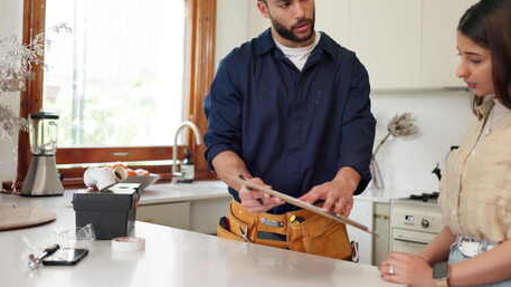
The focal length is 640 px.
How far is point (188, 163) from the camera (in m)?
4.047
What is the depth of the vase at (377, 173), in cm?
404.3
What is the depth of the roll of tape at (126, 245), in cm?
169.3
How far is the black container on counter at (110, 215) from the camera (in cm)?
183.7
